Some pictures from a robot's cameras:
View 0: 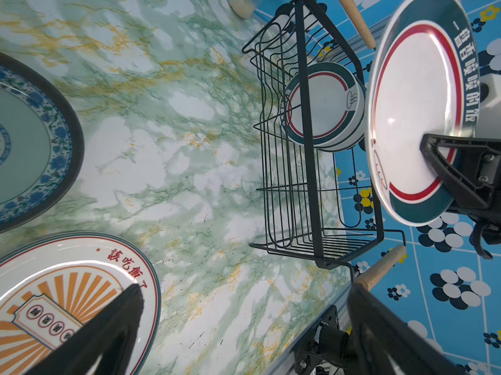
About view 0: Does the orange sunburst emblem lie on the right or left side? left
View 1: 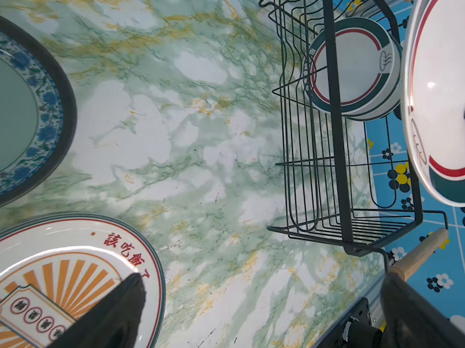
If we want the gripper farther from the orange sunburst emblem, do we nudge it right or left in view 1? right
